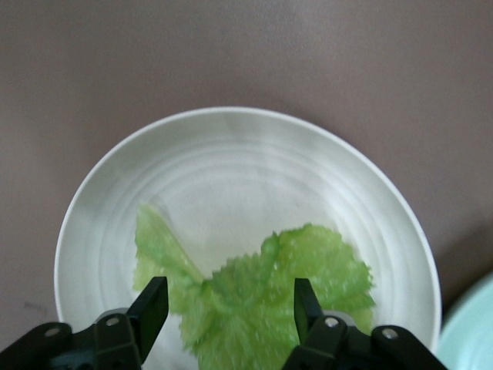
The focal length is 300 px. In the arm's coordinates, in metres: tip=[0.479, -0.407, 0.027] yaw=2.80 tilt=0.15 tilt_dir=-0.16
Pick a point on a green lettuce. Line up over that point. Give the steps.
Green lettuce: pixel (262, 301)
Spot straight below the gripper: (235, 289)
Gap right in the picture ≈ 0.016 m
Gap up in the picture ≈ -0.007 m
Picture right, in the arm's axes = (cos(yaw), sin(yaw)) = (cos(2.80), sin(2.80)) = (-0.942, 0.335)
Picture up, in the arm's axes = (-sin(yaw), cos(yaw)) = (-0.335, -0.942)
Move = gap right × picture right + gap up × picture up = 0.016 × (-0.942, 0.335) + (-0.007) × (-0.335, -0.942) = (-0.013, 0.012) m
Goal = tip + move = (0.479, -0.407) + (-0.013, 0.012) = (0.466, -0.395) m
Length of the move = √((-0.013)² + 0.012²) = 0.018 m
Already lined up (within 0.02 m)? 0.018 < 0.02, so yes
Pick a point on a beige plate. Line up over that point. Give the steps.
Beige plate: pixel (232, 154)
Spot straight below the gripper: (235, 289)
Gap right in the picture ≈ -0.001 m
Gap up in the picture ≈ 0.080 m
Picture right, in the arm's axes = (cos(yaw), sin(yaw)) = (cos(2.80), sin(2.80)) = (-0.942, 0.335)
Picture up, in the arm's axes = (-sin(yaw), cos(yaw)) = (-0.335, -0.942)
Move = gap right × picture right + gap up × picture up = -0.001 × (-0.942, 0.335) + 0.080 × (-0.335, -0.942) = (-0.026, -0.076) m
Goal = tip + move = (0.479, -0.407) + (-0.026, -0.076) = (0.453, -0.483) m
Length of the move = √((-0.026)² + (-0.076)²) = 0.080 m
Already lined up (within 0.02 m)? 0.080 ≥ 0.02, so no
